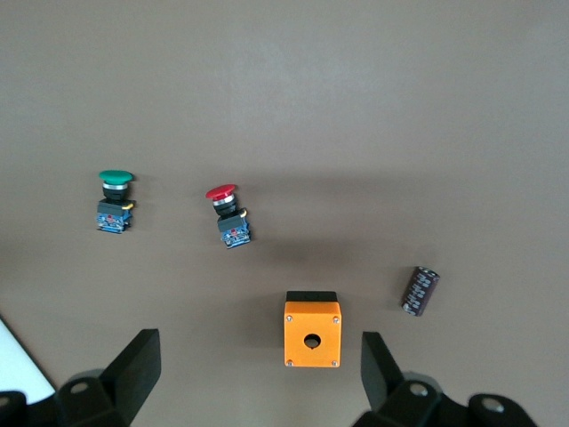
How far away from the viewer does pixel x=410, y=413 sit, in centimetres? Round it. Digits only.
9
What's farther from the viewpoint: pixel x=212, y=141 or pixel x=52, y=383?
pixel x=52, y=383
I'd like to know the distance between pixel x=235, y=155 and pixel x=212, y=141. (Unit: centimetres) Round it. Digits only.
3
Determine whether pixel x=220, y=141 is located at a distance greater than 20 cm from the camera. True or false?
True
